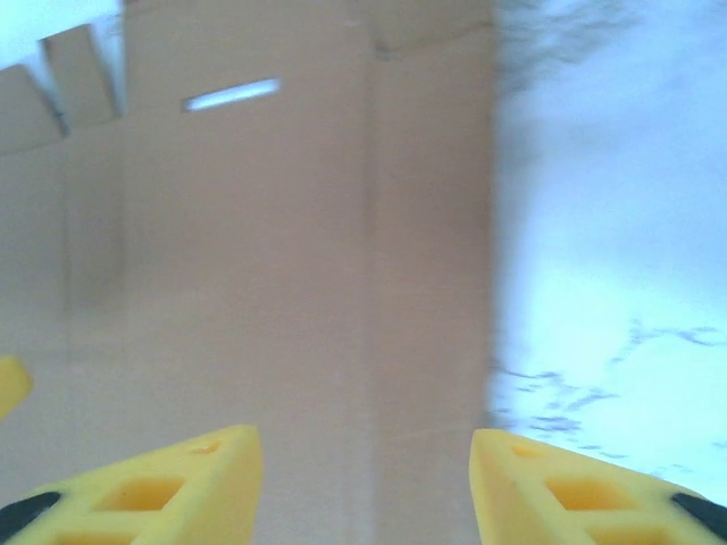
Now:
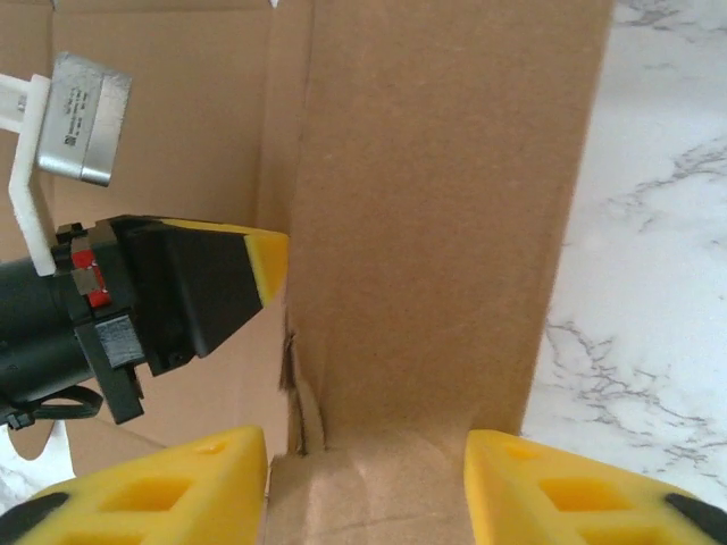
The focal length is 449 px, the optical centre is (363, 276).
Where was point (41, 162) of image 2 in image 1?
moved
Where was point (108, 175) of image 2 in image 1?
moved
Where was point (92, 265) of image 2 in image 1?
out of view
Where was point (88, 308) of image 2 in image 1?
out of view
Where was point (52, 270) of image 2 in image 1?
out of view
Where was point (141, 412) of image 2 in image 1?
moved
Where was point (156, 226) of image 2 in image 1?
moved
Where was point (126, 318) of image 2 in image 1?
out of view
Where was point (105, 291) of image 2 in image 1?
out of view
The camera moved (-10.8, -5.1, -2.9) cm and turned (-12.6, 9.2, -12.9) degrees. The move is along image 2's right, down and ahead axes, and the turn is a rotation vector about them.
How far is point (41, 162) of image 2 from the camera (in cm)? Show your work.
Match in image 1: it moved, so can't triangulate
Depth ≈ 15.4 cm
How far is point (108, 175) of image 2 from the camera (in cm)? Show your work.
Match in image 1: it moved, so can't triangulate
Depth ≈ 16.6 cm
